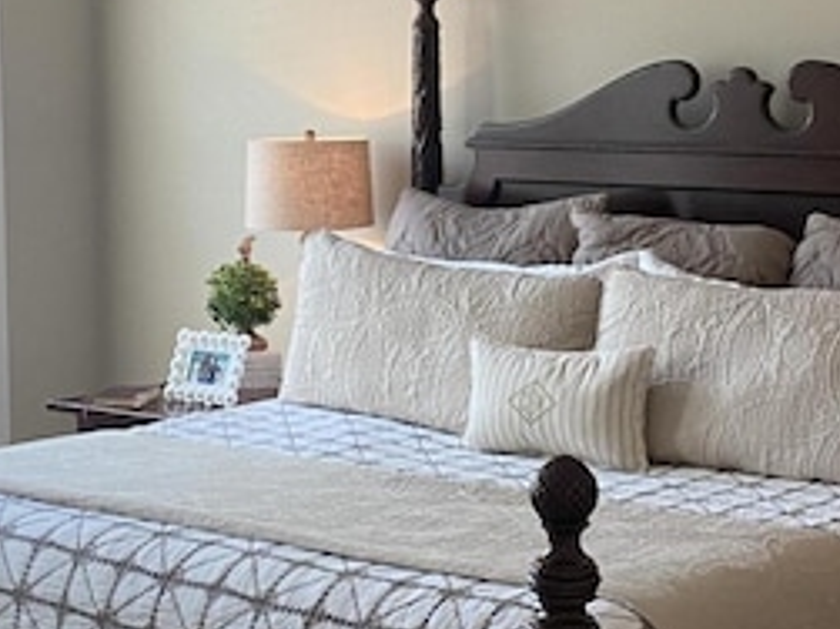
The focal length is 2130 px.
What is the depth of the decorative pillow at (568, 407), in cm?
419.5
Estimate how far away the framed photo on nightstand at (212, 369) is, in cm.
539.1
